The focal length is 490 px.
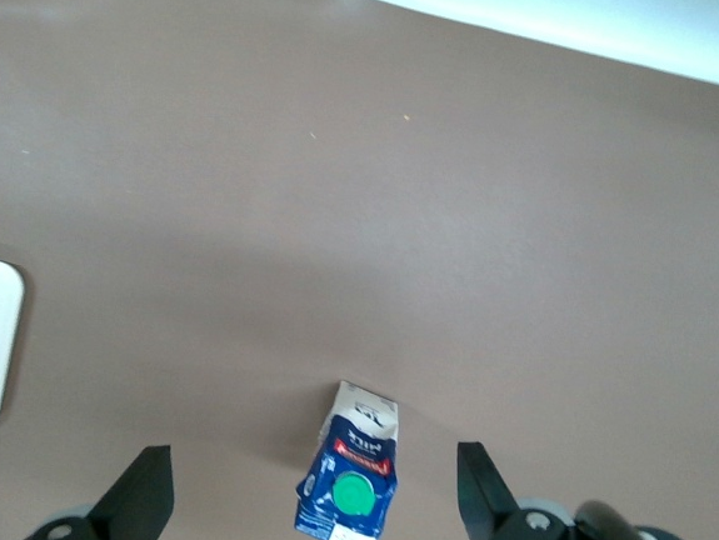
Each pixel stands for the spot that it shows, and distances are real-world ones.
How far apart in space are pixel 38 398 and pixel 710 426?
851 mm

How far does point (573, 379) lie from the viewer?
60.3 centimetres

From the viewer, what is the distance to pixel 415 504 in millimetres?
612

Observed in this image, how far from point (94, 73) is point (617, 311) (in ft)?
2.322

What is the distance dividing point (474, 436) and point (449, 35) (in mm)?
493

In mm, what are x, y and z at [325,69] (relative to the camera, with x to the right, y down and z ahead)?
(-41, -243, 586)

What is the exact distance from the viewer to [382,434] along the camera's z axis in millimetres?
502

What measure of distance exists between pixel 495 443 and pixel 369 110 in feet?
1.446

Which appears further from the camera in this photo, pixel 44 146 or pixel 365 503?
pixel 44 146

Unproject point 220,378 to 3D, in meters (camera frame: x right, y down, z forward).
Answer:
(-0.175, 0.137, 0.604)

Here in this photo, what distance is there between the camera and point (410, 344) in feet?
1.974

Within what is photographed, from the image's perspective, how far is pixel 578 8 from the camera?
1.867 feet

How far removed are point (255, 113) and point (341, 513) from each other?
0.452 metres

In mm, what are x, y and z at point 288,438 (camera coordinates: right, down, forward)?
(-90, 213, 608)

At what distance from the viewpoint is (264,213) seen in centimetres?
59.4

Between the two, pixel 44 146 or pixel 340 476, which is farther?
pixel 44 146

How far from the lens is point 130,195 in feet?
1.945

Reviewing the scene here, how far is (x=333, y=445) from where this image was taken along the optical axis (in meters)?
0.435

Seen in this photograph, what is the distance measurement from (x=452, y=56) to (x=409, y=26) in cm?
6.3

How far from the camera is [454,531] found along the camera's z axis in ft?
2.012
